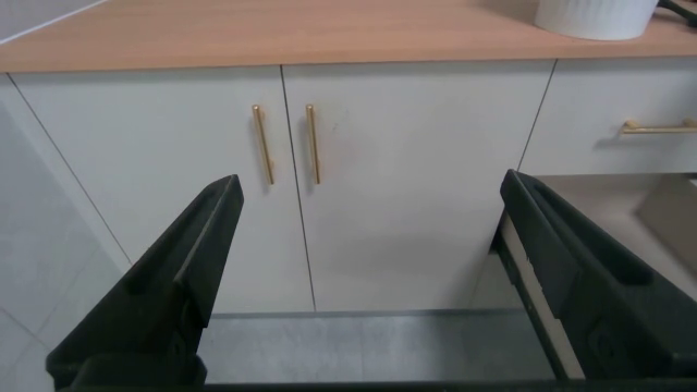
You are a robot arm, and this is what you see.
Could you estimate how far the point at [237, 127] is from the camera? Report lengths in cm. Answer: approx. 56.2 cm
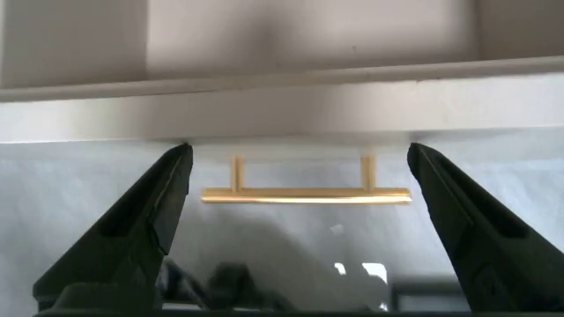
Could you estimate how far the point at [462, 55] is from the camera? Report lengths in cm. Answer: approx. 24.6 cm
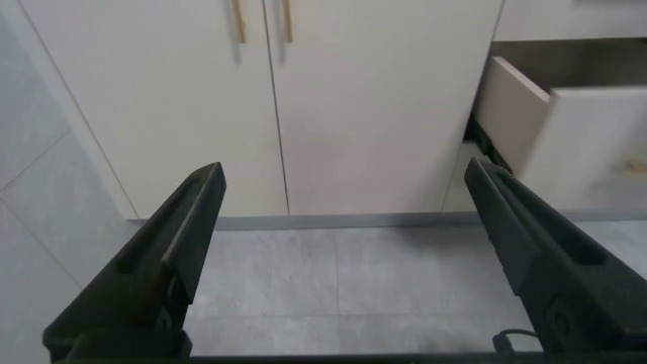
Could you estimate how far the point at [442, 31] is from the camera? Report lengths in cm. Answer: approx. 58.3 cm
